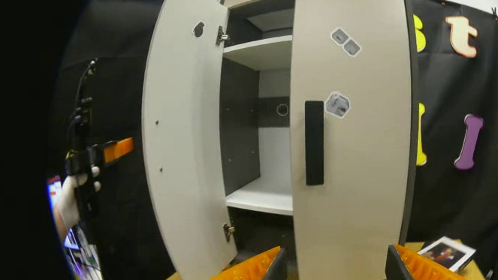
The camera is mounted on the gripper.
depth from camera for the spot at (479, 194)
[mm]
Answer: 646 mm, roughly.
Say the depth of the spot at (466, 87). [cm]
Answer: Looks like 66.3 cm.
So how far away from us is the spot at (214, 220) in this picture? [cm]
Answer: I'd estimate 60.8 cm.
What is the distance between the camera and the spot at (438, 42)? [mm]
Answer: The depth is 701 mm.
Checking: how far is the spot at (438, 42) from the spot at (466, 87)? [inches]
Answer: Estimated: 11.6 in.
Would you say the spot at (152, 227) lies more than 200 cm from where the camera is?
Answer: no
